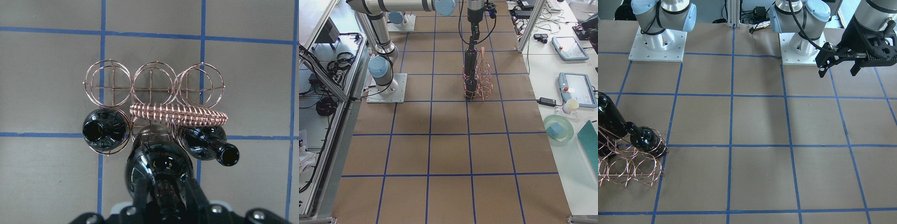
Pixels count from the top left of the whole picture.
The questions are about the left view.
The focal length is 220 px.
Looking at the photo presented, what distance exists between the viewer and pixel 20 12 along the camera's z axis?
1.572 feet

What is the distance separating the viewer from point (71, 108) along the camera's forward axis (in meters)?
0.497

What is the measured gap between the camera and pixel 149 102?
1.662ft

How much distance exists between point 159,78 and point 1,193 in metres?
0.451

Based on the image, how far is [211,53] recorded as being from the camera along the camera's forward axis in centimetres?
51.5

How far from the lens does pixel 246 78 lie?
524 millimetres

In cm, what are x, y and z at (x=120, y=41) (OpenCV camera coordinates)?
(-7.4, -15.9, 49.8)

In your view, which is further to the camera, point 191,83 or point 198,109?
point 191,83

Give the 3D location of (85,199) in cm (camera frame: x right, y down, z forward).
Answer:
(-15.7, 20.9, 50.8)

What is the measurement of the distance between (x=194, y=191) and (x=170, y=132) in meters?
0.279

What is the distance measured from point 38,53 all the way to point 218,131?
421 millimetres

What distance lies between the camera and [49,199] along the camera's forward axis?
50.2 cm

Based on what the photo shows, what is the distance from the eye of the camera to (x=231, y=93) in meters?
0.523

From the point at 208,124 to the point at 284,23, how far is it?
480 mm

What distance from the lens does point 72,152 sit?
1.646ft

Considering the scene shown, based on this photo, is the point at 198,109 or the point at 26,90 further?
the point at 26,90

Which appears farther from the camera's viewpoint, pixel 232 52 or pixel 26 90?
pixel 232 52
